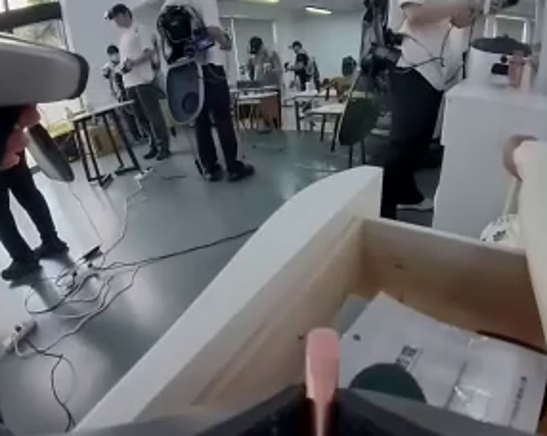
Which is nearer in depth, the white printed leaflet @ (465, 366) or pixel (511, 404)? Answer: Pixel (511, 404)
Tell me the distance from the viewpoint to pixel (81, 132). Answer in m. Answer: Approx. 3.21 metres
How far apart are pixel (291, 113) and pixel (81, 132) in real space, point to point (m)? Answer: Approx. 2.65 metres
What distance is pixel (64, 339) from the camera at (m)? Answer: Approx. 1.19 metres
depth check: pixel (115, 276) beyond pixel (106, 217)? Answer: No
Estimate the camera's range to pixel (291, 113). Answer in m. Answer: Approx. 3.92 metres
